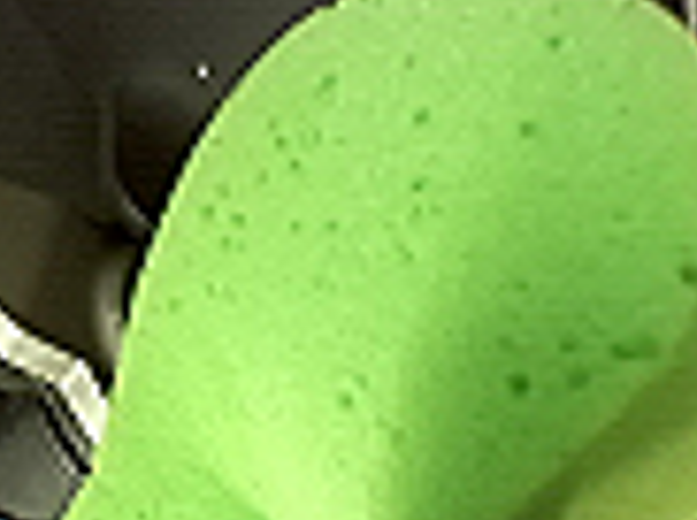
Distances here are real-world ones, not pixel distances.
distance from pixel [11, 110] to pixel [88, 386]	202 millimeters
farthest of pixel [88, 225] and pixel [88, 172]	pixel [88, 172]
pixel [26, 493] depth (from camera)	237 millimeters
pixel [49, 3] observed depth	306 millimeters
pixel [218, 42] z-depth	276 millimeters
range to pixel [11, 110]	348 millimeters
